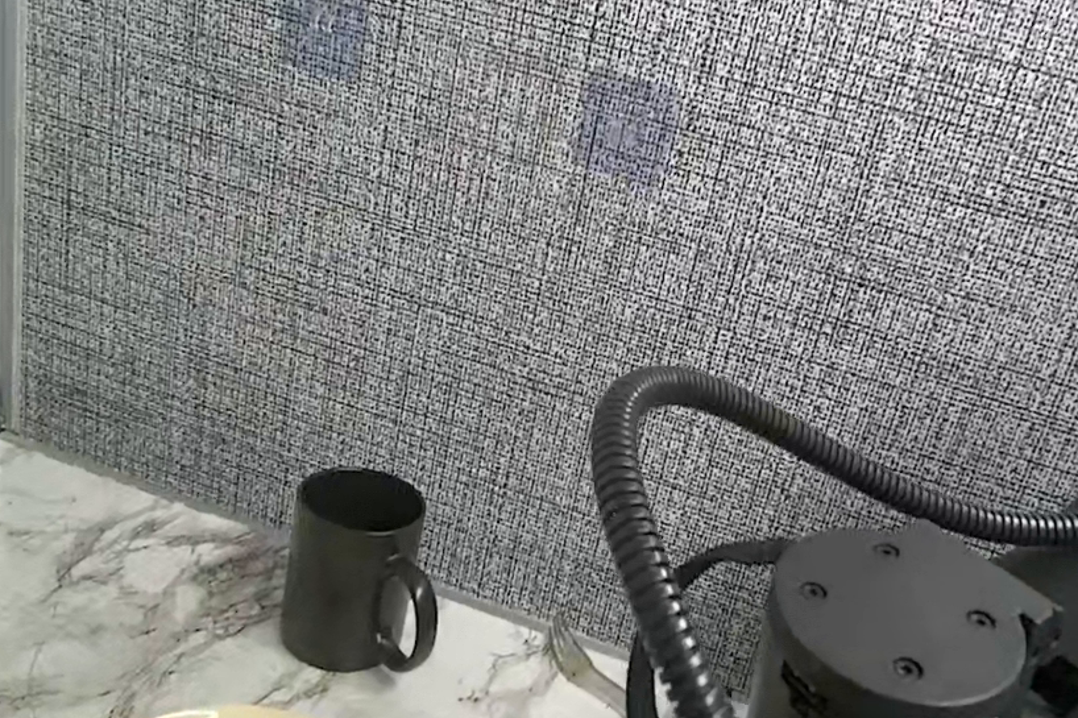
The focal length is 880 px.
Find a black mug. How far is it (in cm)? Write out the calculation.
Pixel: (356, 572)
Edges: (287, 570), (422, 570)
Size in the image = 422 − 287 = 135 px
Actual size ≈ 8.2 cm
Distance from the camera = focal length × actual size / size in the image = 880 × 8.2 / 135 = 53.5 cm
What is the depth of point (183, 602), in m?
0.565
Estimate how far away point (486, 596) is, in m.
0.729
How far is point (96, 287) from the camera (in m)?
0.728
